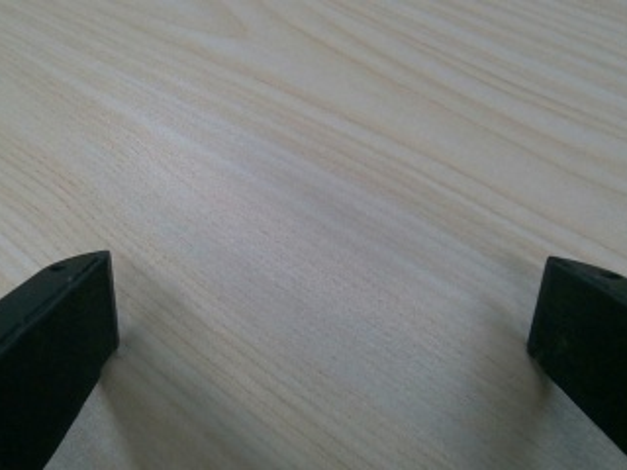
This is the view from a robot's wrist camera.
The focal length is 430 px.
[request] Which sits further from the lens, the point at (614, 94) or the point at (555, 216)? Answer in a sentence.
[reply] The point at (614, 94) is the farther one.
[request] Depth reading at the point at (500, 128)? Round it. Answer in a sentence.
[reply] It's 14 centimetres away.
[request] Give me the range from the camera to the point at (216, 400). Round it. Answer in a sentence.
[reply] It's roughly 10 centimetres from the lens.
